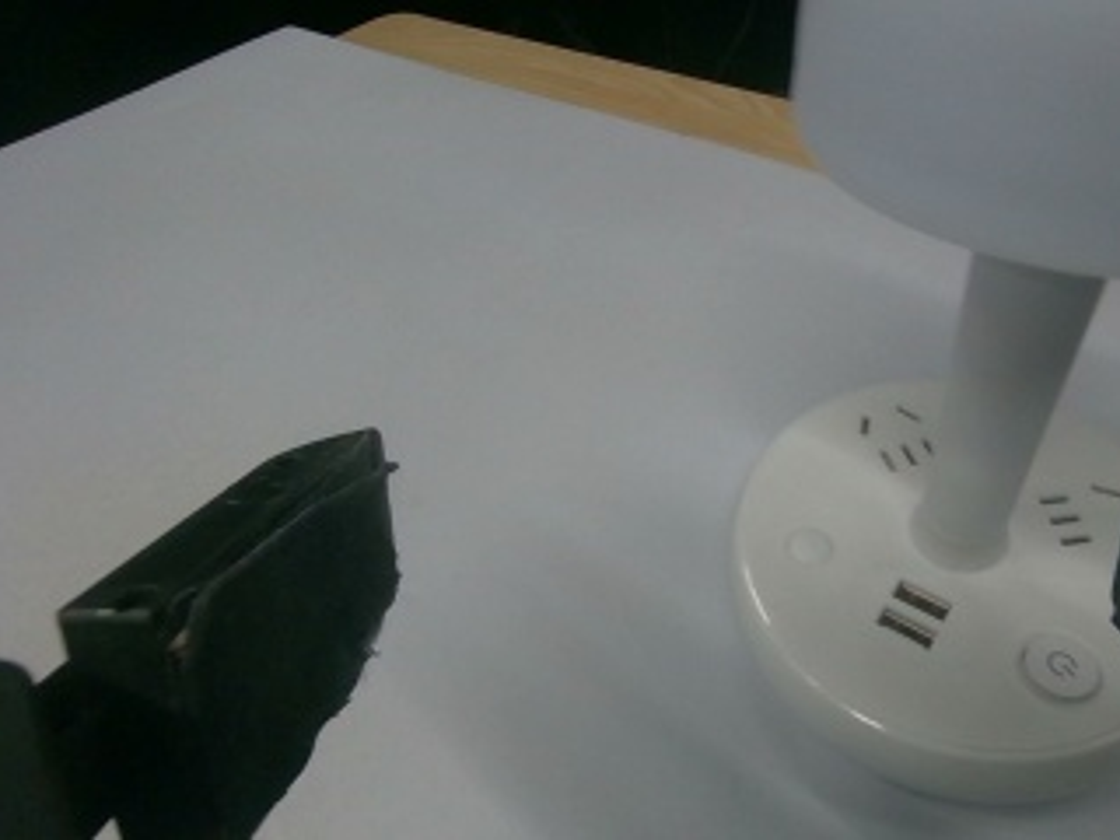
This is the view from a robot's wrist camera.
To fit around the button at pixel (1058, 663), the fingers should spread 1.6 centimeters.
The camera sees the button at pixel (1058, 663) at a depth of 17.1 centimeters.
